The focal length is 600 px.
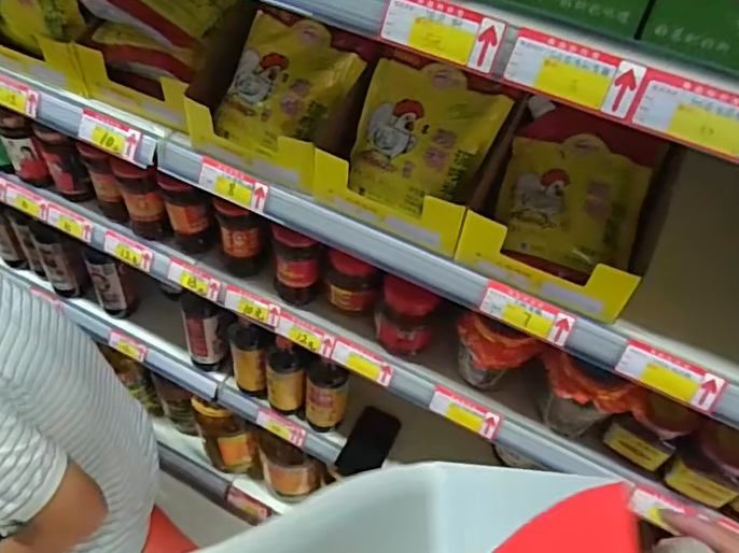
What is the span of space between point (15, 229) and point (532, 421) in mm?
1023

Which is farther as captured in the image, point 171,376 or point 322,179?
point 171,376

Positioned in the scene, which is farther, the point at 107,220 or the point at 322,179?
the point at 107,220

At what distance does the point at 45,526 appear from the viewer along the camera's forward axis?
0.839 m

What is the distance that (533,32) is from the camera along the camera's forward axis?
1.328 ft

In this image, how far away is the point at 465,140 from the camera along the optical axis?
587 millimetres

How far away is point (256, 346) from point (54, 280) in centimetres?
49.5

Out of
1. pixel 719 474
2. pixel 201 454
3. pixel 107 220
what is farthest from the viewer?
pixel 201 454

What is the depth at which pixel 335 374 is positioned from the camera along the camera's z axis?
98.6 centimetres

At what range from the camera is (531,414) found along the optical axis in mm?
755

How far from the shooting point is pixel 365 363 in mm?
808

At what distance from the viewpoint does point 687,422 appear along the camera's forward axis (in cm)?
66.1

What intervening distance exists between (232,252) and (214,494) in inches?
34.50

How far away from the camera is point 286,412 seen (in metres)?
1.125

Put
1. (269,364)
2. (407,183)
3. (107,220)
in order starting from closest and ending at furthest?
(407,183), (107,220), (269,364)

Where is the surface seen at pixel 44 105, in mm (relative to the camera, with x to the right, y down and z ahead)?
(-405, -213, 745)

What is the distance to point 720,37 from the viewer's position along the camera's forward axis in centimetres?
38.4

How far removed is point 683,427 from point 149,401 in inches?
48.24

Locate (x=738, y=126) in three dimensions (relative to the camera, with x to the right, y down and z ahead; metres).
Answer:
(0.229, -0.093, 0.372)

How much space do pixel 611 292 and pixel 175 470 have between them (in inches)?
52.23

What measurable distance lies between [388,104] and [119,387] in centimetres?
78.9

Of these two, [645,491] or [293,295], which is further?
[293,295]

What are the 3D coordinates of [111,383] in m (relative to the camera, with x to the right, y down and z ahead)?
(-0.457, 0.190, 1.060)
